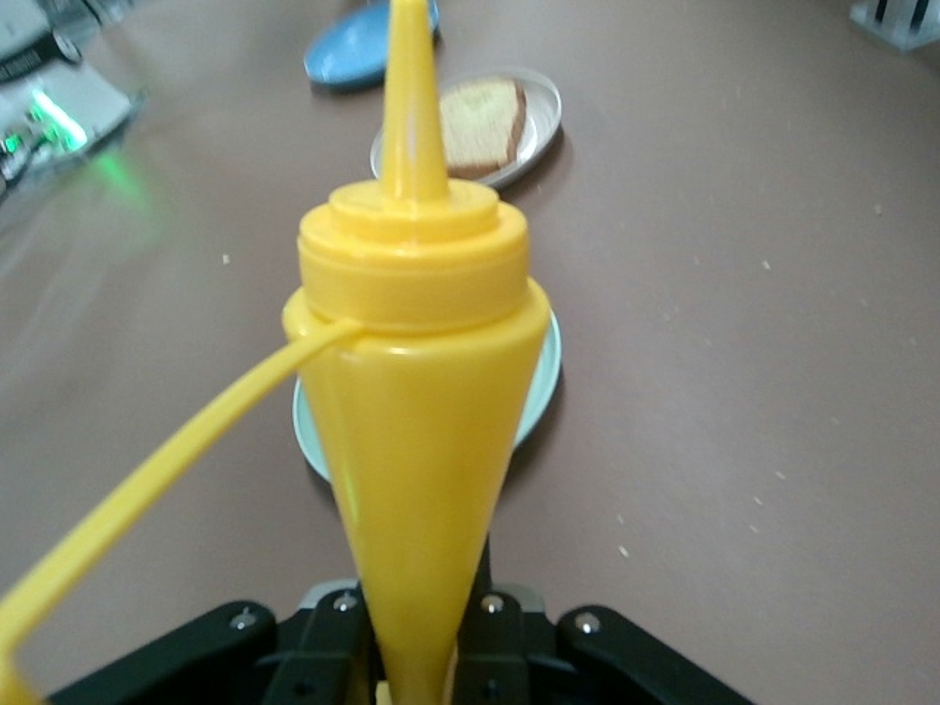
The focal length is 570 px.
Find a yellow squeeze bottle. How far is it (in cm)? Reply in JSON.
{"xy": [413, 253], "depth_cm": 7.8}
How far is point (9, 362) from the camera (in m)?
0.609
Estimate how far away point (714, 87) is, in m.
0.529
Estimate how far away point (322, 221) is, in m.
0.089
